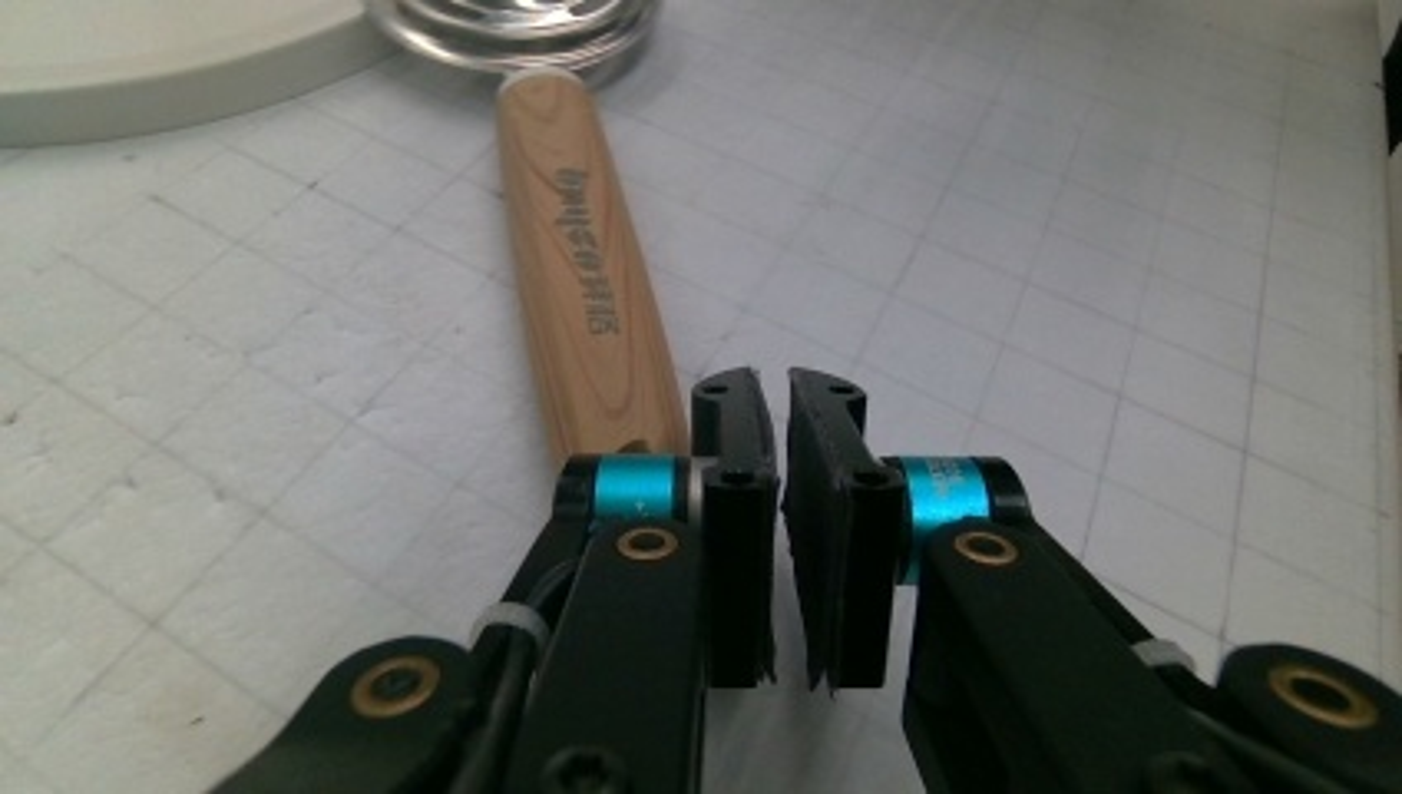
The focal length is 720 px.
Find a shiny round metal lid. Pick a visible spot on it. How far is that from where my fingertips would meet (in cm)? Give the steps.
Where the fingertips would meet: pixel (762, 444), depth ≈ 11.4 cm
Shiny round metal lid: pixel (481, 34), depth ≈ 16.3 cm
Forward = object depth − fingertip depth = 16.3 − 11.4 = 4.9 cm
Right of the fingertips ≈ -6.0 cm
Down from the fingertips ≈ -9.0 cm
Straight-line distance = √(forward² + right² + down²) = √(4.9² + (-6.0)² + (-9.0)²) = 11.9 cm
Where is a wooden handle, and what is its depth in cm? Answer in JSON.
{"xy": [600, 358], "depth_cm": 10.3}
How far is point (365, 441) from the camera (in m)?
0.121
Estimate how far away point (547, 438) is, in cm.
12.4
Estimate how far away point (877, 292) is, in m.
0.149
